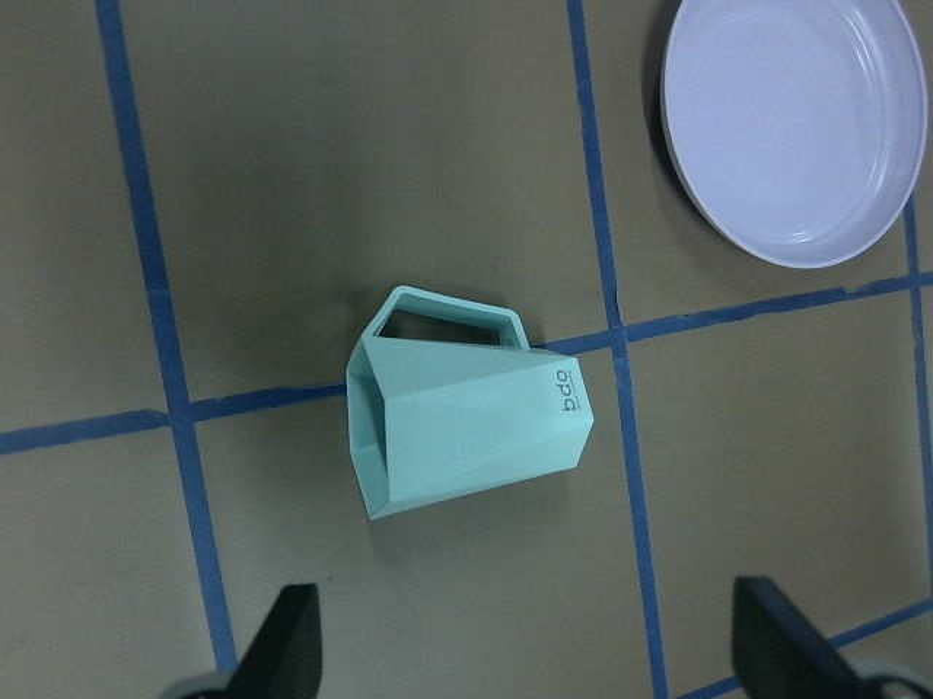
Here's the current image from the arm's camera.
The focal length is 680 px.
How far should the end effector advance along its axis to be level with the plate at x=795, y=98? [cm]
29.2
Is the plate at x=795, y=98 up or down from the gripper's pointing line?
up
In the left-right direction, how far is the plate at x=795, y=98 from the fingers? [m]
right 0.191
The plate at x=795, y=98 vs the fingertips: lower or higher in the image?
higher
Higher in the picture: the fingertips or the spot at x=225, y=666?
the fingertips
